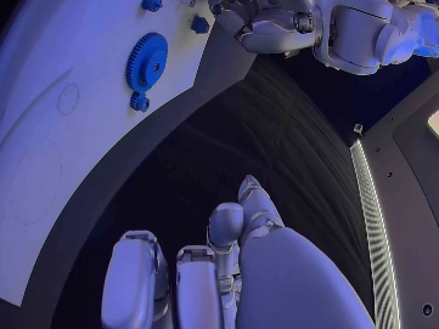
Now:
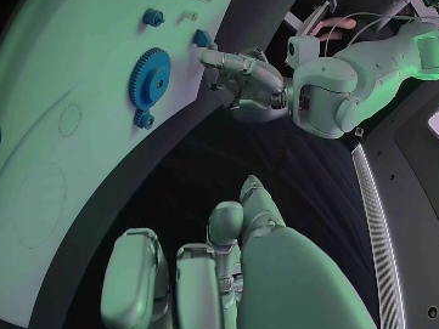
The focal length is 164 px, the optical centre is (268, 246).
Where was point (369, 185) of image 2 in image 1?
[366, 180]
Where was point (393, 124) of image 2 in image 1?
[392, 122]
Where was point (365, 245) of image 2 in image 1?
[361, 241]
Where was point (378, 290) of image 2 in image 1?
[373, 284]
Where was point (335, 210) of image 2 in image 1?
[332, 204]
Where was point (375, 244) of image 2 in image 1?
[371, 240]
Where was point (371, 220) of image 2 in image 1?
[368, 217]
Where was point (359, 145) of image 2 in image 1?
[358, 141]
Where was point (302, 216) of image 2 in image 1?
[298, 209]
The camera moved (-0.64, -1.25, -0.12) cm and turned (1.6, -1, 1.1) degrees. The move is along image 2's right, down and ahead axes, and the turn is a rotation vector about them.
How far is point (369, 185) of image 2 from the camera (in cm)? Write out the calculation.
Match in image 1: (366, 180)
Lens distortion: too large to triangulate
Estimated depth ≈ 196.6 cm
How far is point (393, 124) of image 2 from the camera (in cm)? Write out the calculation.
Match in image 1: (392, 122)
Lens distortion: too large to triangulate
Estimated depth ≈ 186.5 cm
